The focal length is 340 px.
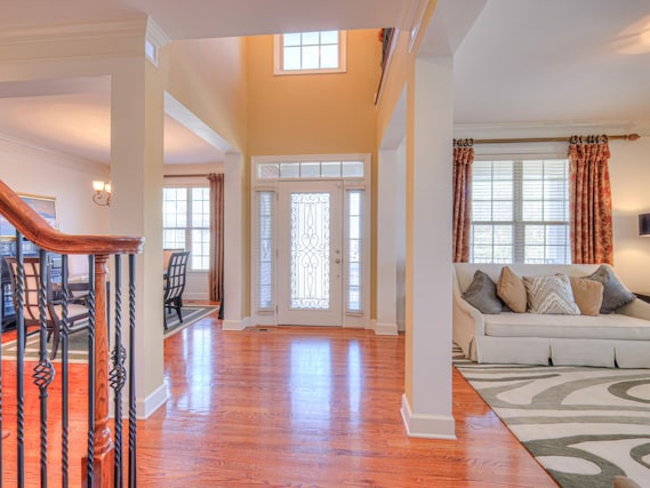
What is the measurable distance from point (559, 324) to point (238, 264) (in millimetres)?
3595

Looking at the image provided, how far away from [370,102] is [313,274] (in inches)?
96.9

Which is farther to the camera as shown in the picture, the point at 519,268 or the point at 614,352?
the point at 519,268

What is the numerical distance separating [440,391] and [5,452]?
2560 mm

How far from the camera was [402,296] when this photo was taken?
466cm

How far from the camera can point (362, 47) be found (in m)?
4.61

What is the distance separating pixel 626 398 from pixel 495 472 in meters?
1.63

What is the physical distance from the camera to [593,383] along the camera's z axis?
295 cm

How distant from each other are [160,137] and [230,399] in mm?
2018

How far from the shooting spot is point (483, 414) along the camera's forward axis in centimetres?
243

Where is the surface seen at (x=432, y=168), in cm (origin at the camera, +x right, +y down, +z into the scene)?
(66, -47, 216)

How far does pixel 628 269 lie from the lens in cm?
451

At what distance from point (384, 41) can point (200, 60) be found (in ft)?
6.50

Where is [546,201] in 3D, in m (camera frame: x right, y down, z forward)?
(2.92, -0.56, 4.66)

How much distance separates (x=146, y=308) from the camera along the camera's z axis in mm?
2311

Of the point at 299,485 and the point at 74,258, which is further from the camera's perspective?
the point at 74,258

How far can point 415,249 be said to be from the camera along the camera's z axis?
218 cm

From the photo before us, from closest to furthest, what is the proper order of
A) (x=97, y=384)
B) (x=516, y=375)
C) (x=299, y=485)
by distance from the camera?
(x=97, y=384) → (x=299, y=485) → (x=516, y=375)

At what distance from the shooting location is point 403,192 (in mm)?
4633

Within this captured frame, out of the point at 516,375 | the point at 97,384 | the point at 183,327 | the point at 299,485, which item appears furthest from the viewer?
the point at 183,327

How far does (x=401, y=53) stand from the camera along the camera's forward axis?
8.97 ft

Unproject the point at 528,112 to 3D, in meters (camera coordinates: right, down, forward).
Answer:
(2.47, -1.61, 4.29)

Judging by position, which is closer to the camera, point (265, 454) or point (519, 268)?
point (265, 454)
